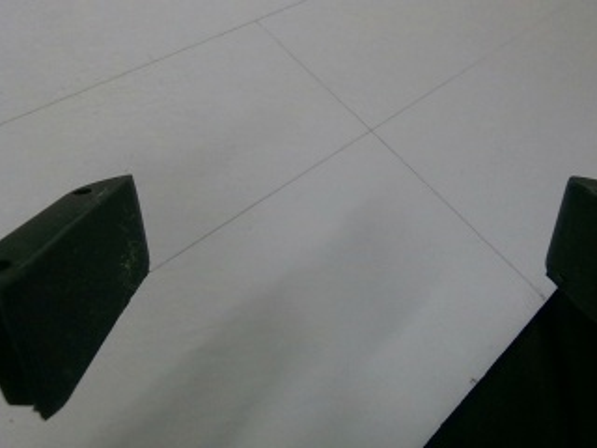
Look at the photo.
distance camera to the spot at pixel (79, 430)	12.7 cm
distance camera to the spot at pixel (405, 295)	15.8 cm
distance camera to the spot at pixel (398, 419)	13.7 cm
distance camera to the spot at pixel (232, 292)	15.2 cm
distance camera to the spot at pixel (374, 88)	20.7 cm
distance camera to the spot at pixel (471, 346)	15.1 cm
